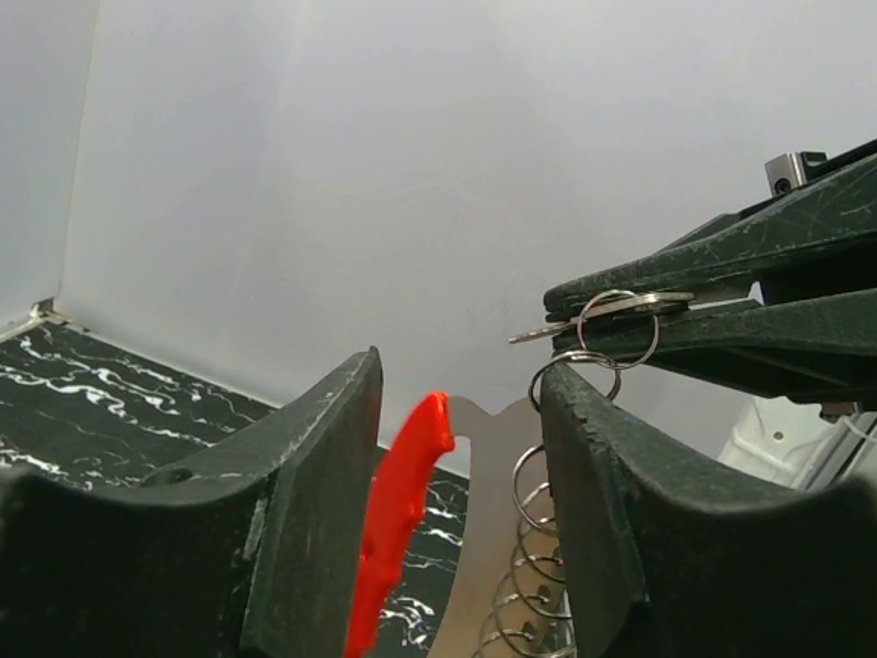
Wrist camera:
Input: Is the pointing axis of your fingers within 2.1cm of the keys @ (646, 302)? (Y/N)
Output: N
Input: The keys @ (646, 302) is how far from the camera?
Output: That's 13.3cm.
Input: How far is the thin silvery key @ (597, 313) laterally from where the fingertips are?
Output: 3.2cm right or so.
